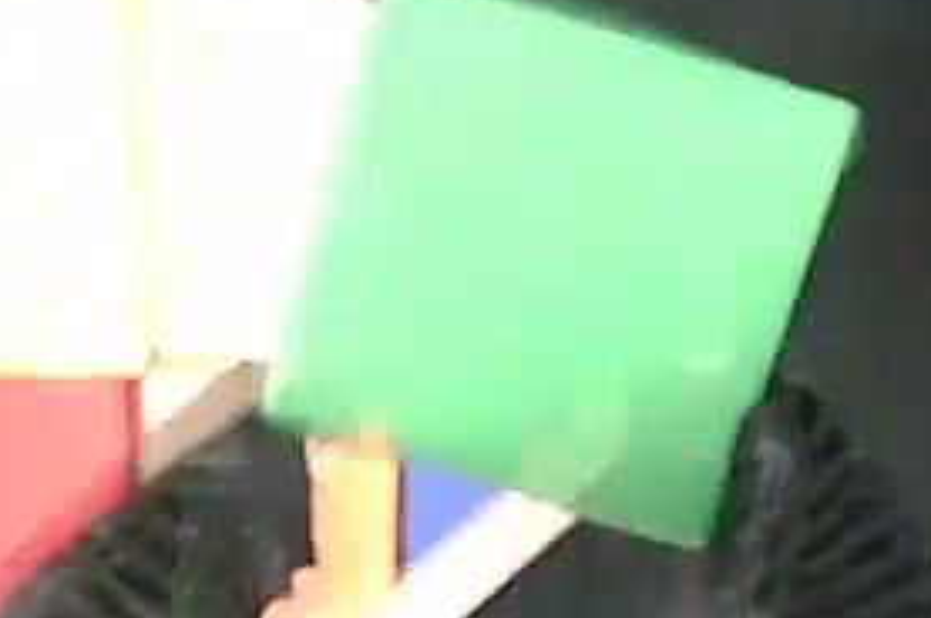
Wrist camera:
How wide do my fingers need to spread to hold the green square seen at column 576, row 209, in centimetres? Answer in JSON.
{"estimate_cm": 4}
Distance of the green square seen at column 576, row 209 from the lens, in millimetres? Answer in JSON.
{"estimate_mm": 122}
